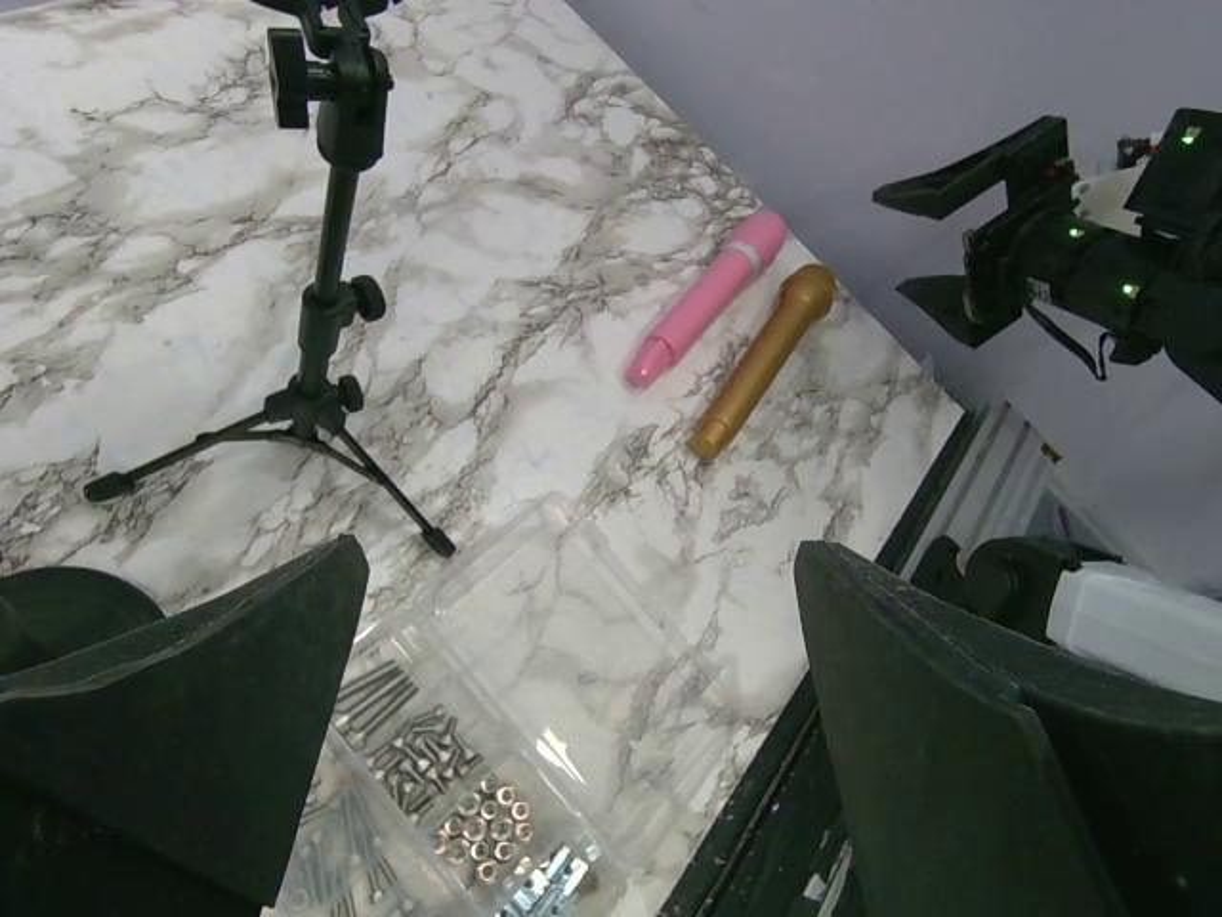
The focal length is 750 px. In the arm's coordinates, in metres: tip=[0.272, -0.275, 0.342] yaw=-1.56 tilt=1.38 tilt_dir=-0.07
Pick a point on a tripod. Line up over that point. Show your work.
Tripod: at (350, 85)
Where the gripper would land: (372, 752)
Offset right in the image ≈ -0.067 m
Offset up in the image ≈ 0.161 m
Image right, in the arm's axes = (cos(yaw), sin(yaw)) = (cos(-1.56), sin(-1.56)) = (0.011, -1.000)
Image up, in the arm's axes = (-sin(yaw), cos(yaw)) = (1.000, 0.011)
Move = offset right * image right + offset up * image up = -0.067 * (0.011, -1.000) + 0.161 * (1.000, 0.011) = (0.160, 0.069) m
Target = tip + move = (0.272, -0.275) + (0.160, 0.069) = (0.432, -0.206) m
Length of the move = sqrt(0.160^2 + 0.069^2) = 0.174 m
Lined up already (within 0.02 m)? 0.174 >= 0.02, so no
